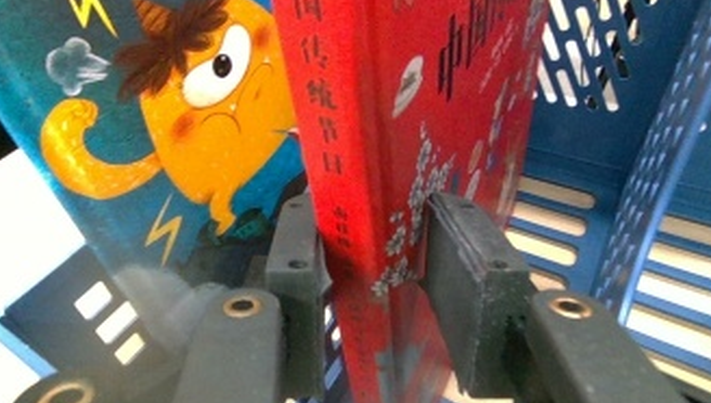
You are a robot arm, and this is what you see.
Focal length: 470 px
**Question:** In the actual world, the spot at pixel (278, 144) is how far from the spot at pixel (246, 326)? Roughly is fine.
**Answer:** 6 in or so.

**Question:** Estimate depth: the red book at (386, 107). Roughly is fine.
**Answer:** The camera is 3 in from the red book at (386, 107).

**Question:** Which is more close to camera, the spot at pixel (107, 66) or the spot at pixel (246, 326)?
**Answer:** Going with the spot at pixel (246, 326).

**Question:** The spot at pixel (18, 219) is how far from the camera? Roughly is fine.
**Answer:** Around 12 in.

